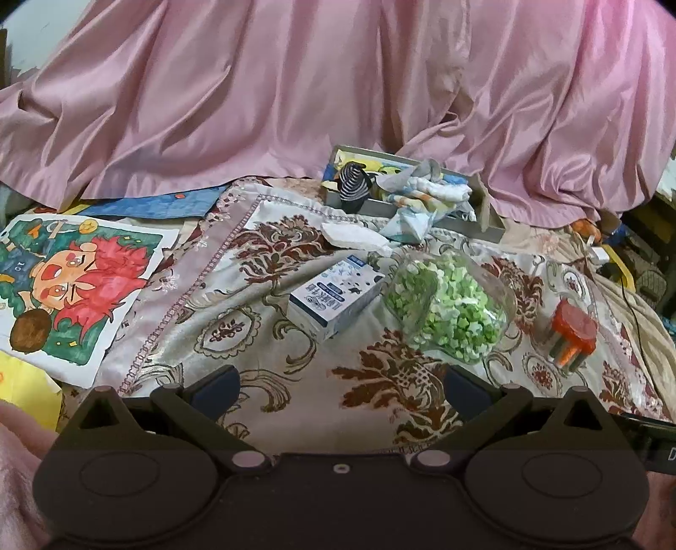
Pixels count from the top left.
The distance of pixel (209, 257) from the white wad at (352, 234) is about 19.5 cm.
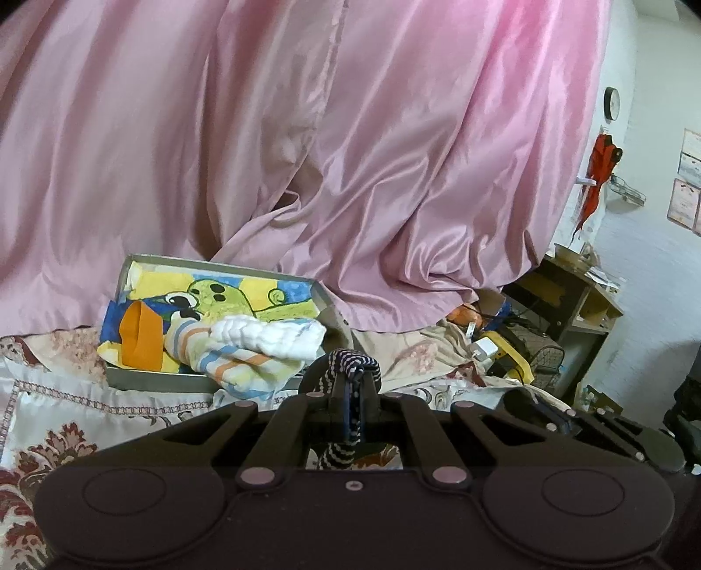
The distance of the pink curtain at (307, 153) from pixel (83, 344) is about 45.8 cm.
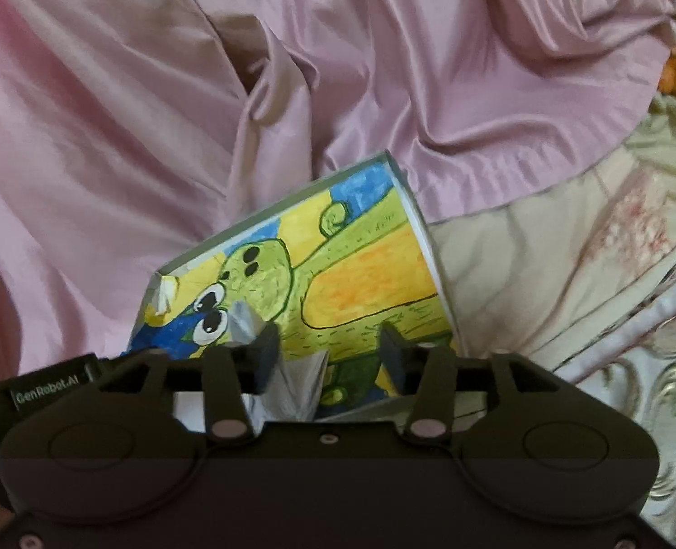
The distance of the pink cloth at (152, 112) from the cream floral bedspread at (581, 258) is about 46.1 cm.
